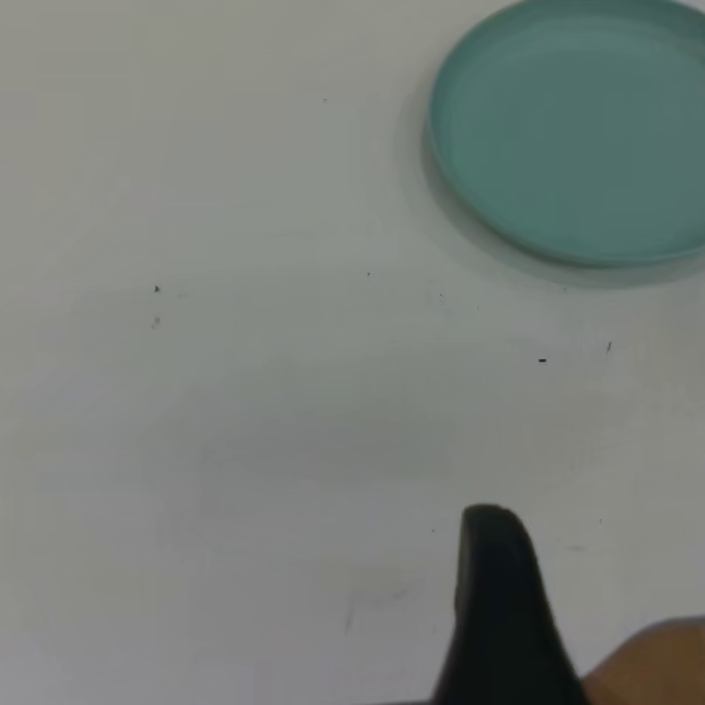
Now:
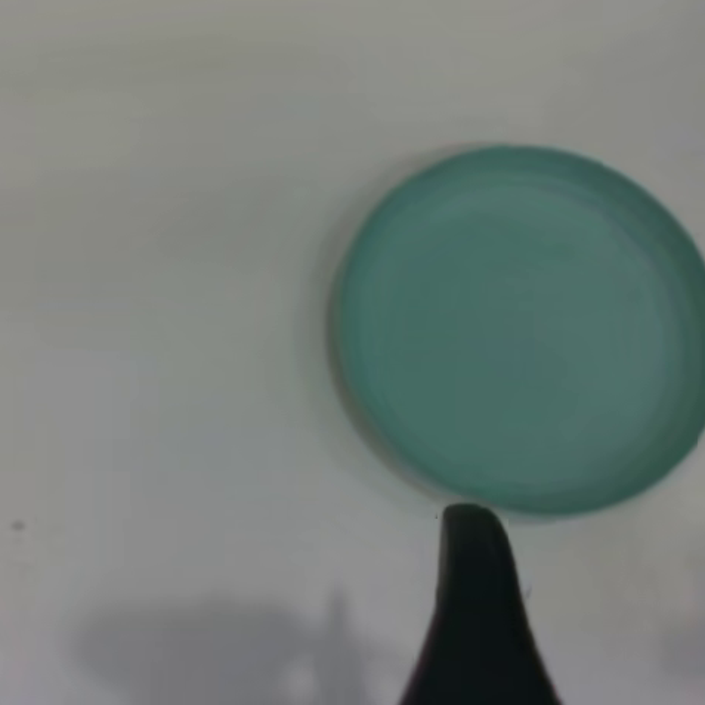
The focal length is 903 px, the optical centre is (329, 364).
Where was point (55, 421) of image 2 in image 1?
[192, 217]
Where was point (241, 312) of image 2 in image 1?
[351, 135]
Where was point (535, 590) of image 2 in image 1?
[625, 343]
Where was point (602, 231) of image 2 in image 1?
[680, 60]
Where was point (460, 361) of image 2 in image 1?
[548, 163]
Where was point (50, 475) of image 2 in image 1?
[187, 255]
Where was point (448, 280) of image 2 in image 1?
[536, 103]
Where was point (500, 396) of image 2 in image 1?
[587, 189]
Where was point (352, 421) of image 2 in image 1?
[449, 213]
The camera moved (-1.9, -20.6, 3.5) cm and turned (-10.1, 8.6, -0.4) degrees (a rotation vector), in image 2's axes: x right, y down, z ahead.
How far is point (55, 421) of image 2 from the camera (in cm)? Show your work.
Same point in image 1: (192, 217)
Lens distortion: small
Without the rotation = (192, 217) rotated by (10.1, -8.6, 0.4) degrees = (40, 36)
Parallax in y = 36 − 421 = -385 px
Pixels from centre = 36 − 364 = -328 px
Depth = (focal length × move down − pixels from centre × move ahead) ÷ parallax = (903 × (-20.6) − (-328) × 3.5) ÷ (-385) = (-18601.8 − (-1148)) ÷ (-385) = -17453.8 ÷ (-385) = 45.3 cm
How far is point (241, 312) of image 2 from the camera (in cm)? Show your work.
Same point in image 1: (351, 135)
Lens distortion: small
Without the rotation = (351, 135) rotated by (10.1, -8.6, 0.4) degrees = (214, -47)
Parallax in y = -47 − 312 = -359 px
Pixels from centre = -47 − 364 = -411 px
Depth = (focal length × move down − pixels from centre × move ahead) ÷ parallax = (903 × (-20.6) − (-411) × 3.5) ÷ (-359) = (-18601.8 − (-1438.5)) ÷ (-359) = -17163.3 ÷ (-359) = 47.8 cm
